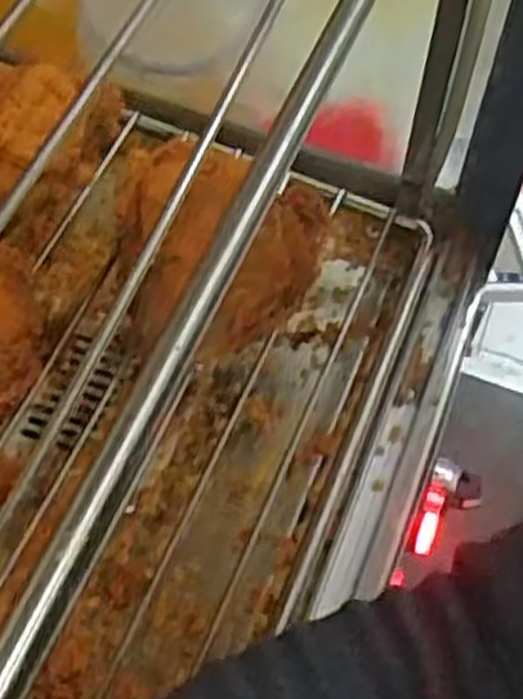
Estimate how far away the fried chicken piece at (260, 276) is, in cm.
37.5
